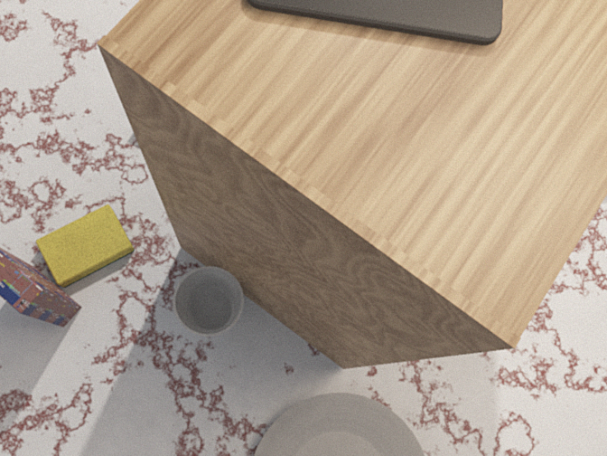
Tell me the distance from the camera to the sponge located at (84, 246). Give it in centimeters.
86.3

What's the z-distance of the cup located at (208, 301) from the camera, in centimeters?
89.0

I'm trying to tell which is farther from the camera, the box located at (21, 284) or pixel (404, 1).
box located at (21, 284)

